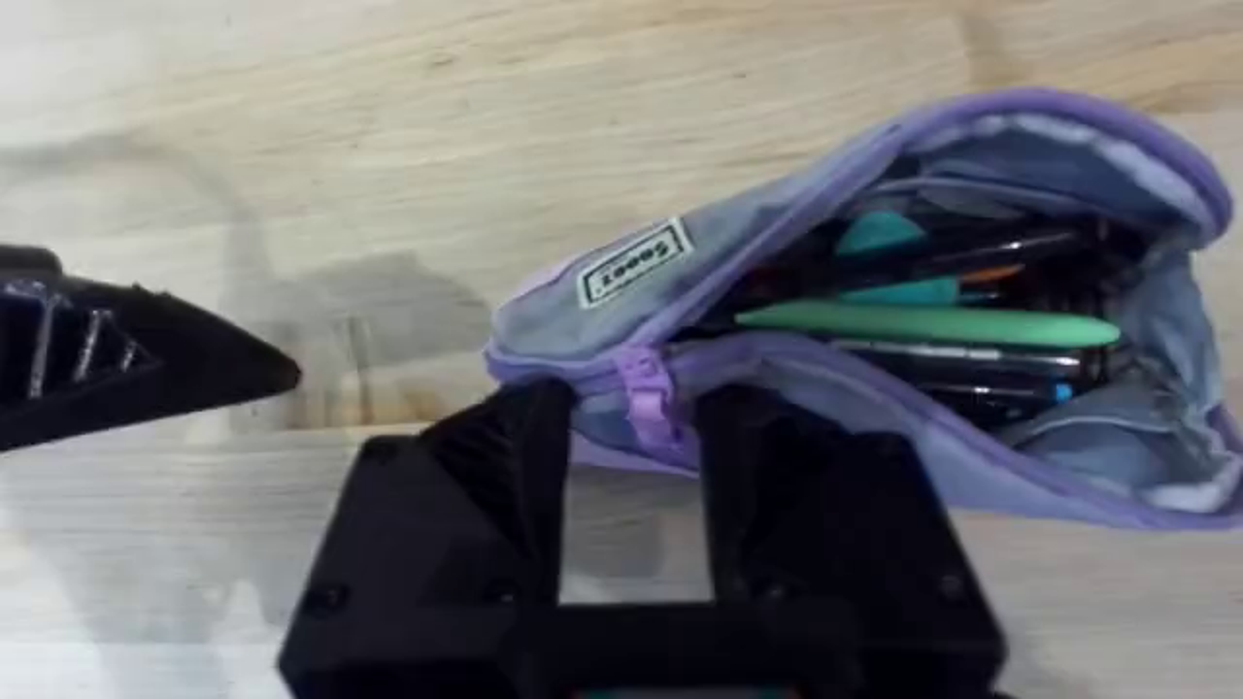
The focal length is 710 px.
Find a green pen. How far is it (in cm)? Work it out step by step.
Pixel: (933, 323)
Edges: (739, 315), (1117, 331)
Size in pixels = sqrt((1117 - 739)^2 + (331 - 315)^2) = 378 px
Physical size: about 11.2 cm
Depth = focal length * physical size / size in pixels = 710 * 11.2 / 378 = 21.0 cm
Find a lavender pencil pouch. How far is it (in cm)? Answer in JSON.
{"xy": [853, 292], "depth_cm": 22.7}
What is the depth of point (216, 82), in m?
0.309
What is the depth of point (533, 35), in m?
0.284
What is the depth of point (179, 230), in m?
0.312
